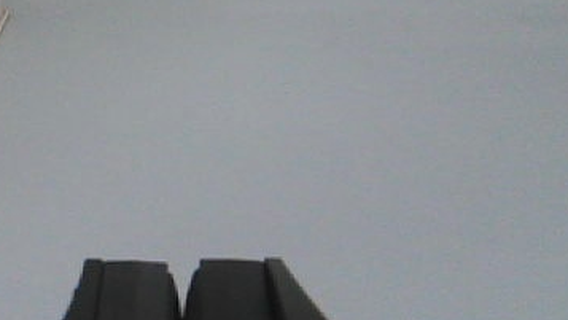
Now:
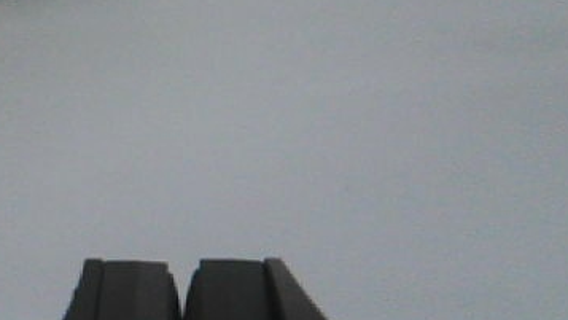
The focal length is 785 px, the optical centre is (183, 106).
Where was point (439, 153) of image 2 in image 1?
[475, 112]
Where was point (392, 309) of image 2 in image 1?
[423, 238]
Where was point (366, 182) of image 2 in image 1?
[406, 133]
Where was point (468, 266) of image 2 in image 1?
[496, 206]
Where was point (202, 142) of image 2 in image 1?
[256, 94]
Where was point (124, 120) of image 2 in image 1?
[185, 73]
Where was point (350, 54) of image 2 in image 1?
[396, 25]
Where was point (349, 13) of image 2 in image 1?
out of view
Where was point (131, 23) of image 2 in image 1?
out of view
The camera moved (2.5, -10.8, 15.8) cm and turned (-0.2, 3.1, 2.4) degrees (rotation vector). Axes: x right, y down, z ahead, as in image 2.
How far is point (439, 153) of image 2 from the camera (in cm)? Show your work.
Match in image 1: (475, 112)
Lens distortion: small
With the camera's turn undone = (475, 112) rotated by (0.2, -3.1, -2.4) degrees = (428, 98)
Shift in y = 98 - 153 = -55 px
Pixels from centre = 98 - 106 = -8 px
Depth = (focal length * move down - pixels from centre * move ahead) / shift = (785 * (-10.8) - (-8) * 15.8) / (-55) = (-8478 - (-126.4)) / (-55) = -8351.6 / (-55) = 151.8 cm
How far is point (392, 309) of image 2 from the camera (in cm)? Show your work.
Match in image 1: (423, 238)
Lens distortion: small
With the camera's turn undone = (423, 238) rotated by (0.2, -3.1, -2.4) degrees = (382, 224)
Shift in y = 224 - 309 = -85 px
Pixels from centre = 224 - 106 = 118 px
Depth = (focal length * move down - pixels from centre * move ahead) / shift = (785 * (-10.8) - 118 * 15.8) / (-85) = (-8478 - 1864.4) / (-85) = -10342.4 / (-85) = 121.7 cm
